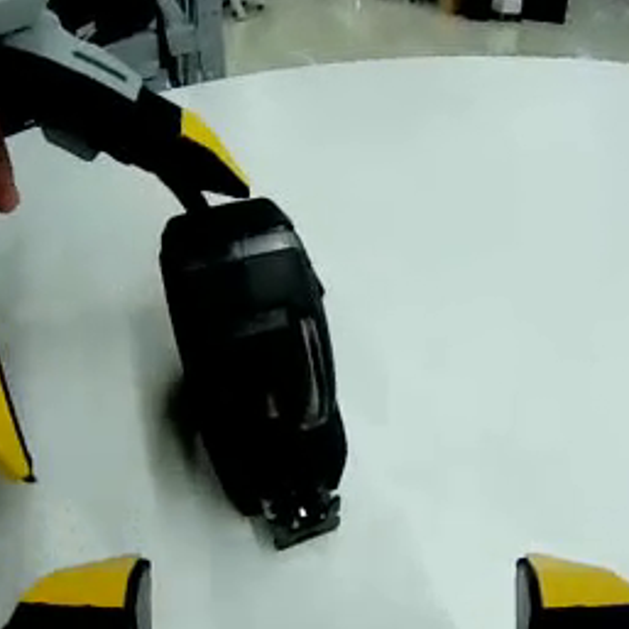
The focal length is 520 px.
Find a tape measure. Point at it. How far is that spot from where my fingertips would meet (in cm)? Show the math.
Where the fingertips would meet: at (352, 558), depth ≈ 12.5 cm
Tape measure: at (258, 351), depth ≈ 14.1 cm
Ahead = object depth - fingertip depth = 14.1 - 12.5 = 1.6 cm
Right of the fingertips ≈ -2.6 cm
Down from the fingertips ≈ -5.4 cm
Straight-line distance = √(ahead² + right² + down²) = √(1.6² + (-2.6)² + (-5.4)²) = 6.2 cm
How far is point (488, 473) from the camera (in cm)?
18.7
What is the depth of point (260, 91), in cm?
46.0
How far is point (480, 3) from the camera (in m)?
3.800
